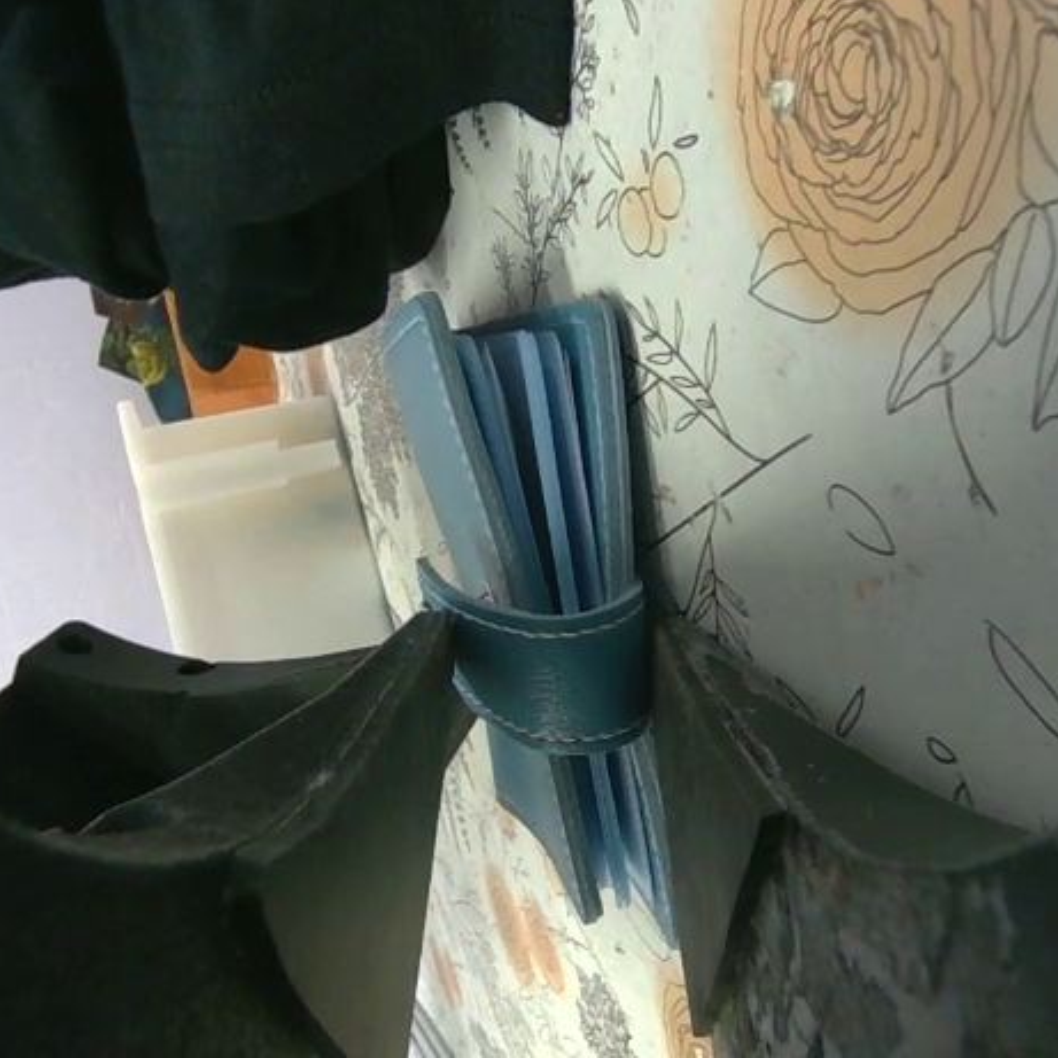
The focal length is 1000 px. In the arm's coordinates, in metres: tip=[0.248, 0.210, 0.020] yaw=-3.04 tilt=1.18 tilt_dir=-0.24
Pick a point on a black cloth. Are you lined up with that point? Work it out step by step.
Black cloth: pixel (173, 111)
Spot straight below the gripper: (552, 640)
Error right in the image: about -0.068 m
Error up in the image: about 0.067 m
Image right, in the arm's axes = (cos(yaw), sin(yaw)) = (cos(-3.04), sin(-3.04)) = (-0.995, -0.101)
Image up, in the arm's axes = (-sin(yaw), cos(yaw)) = (0.101, -0.995)
Move = error right * image right + error up * image up = -0.068 * (-0.995, -0.101) + 0.067 * (0.101, -0.995) = (0.074, -0.060) m
Goal = tip + move = (0.248, 0.210) + (0.074, -0.060) = (0.322, 0.150) m
Distance to move = sqrt(0.074^2 + (-0.060)^2) = 0.095 m
Lined up (within 0.02 m)? 0.095 >= 0.02, so no
